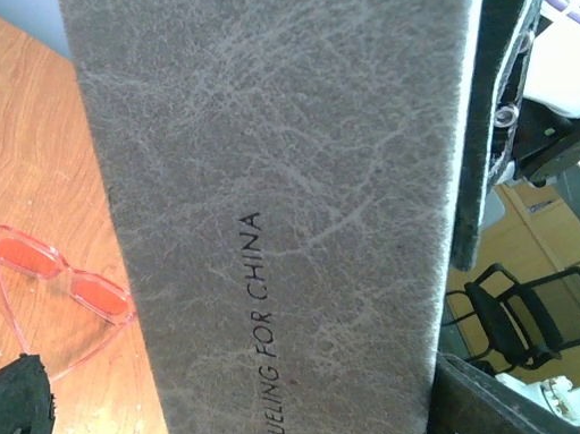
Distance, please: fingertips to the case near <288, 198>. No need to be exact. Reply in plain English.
Measured from the fingertips, the case near <288, 198> is 2 in away.

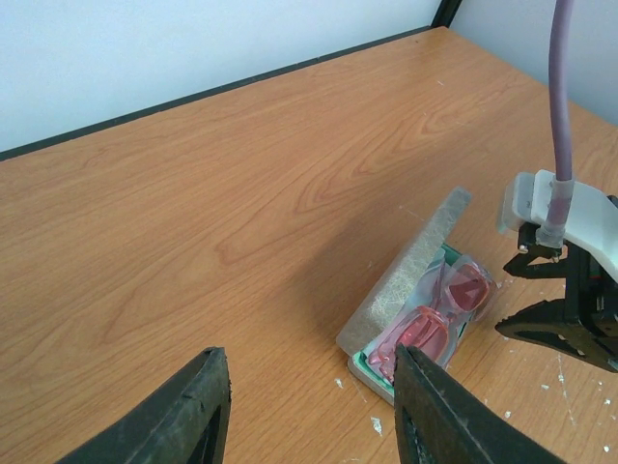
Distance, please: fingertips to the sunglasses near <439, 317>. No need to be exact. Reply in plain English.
Measured from the fingertips, the sunglasses near <439, 317> is 9 in away.

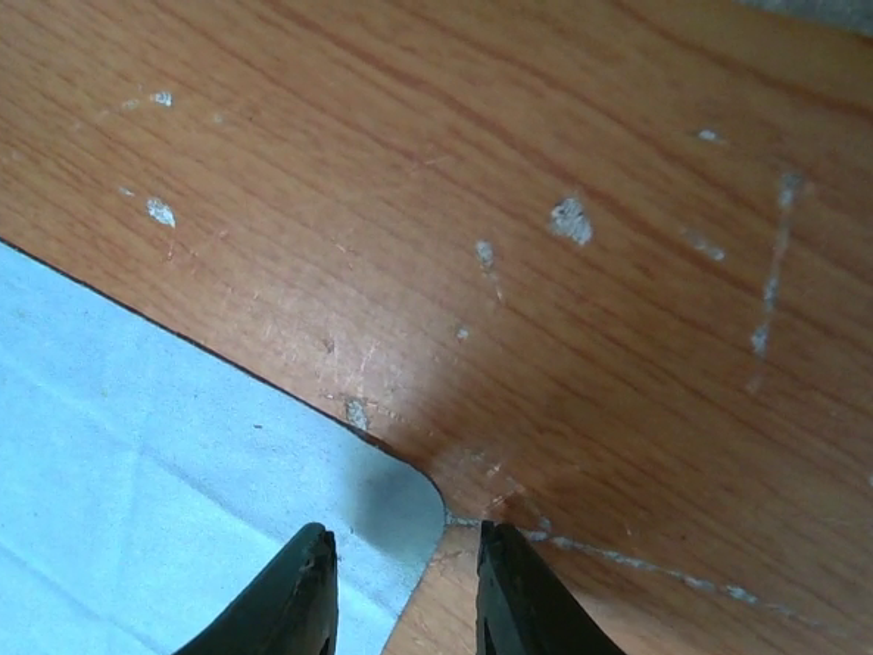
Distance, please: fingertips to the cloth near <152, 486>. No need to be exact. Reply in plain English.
Measured from the fingertips, the cloth near <152, 486> is 2 in away.

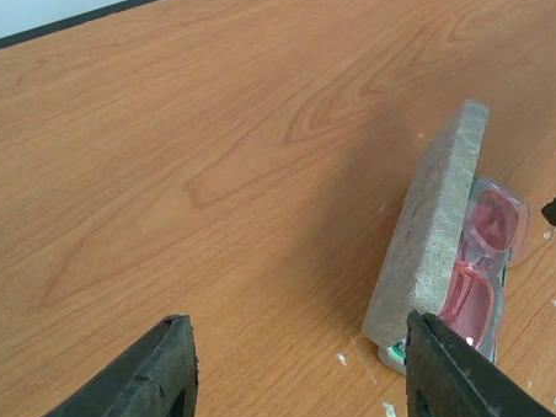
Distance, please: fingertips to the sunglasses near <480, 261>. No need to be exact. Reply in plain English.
Measured from the fingertips, the sunglasses near <480, 261> is 9 in away.

